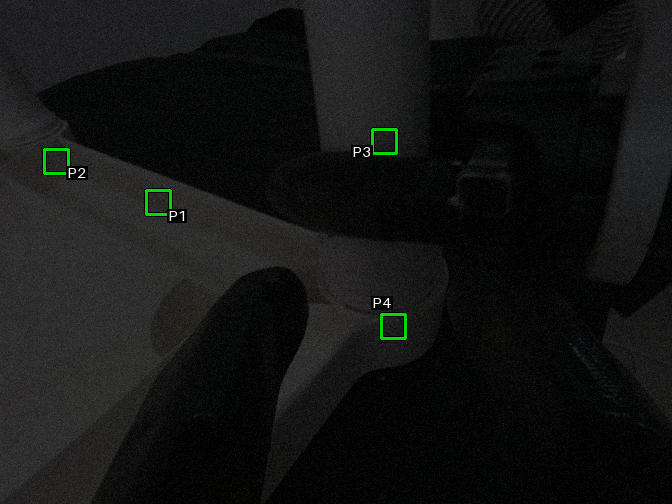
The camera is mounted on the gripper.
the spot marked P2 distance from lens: 33 centimeters.
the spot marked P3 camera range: 14 centimeters.
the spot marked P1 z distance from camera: 29 centimeters.
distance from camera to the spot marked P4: 17 centimeters.
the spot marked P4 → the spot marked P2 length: 31 centimeters.
